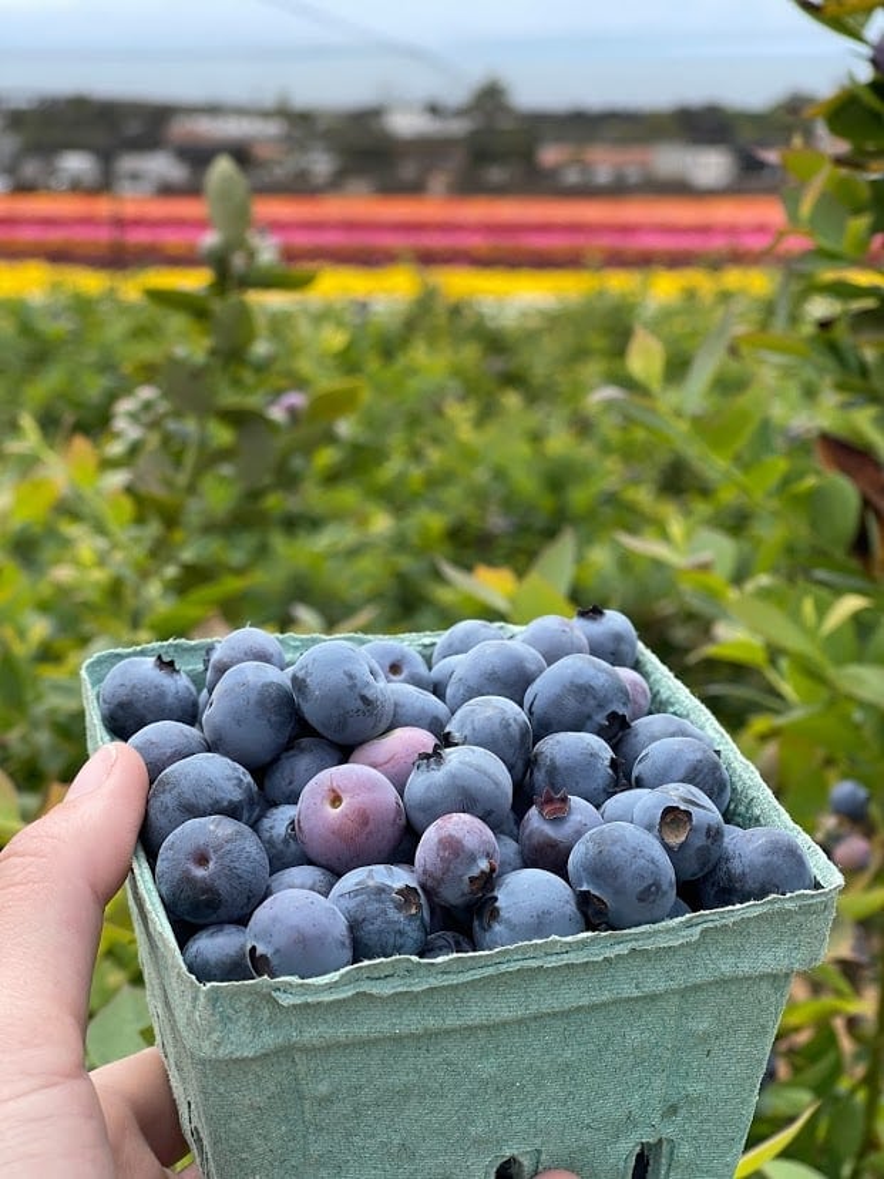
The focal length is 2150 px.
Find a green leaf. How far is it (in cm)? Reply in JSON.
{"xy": [708, 360], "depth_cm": 79.2}
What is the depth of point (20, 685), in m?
0.812
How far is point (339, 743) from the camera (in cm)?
50.1
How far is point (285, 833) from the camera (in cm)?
48.3
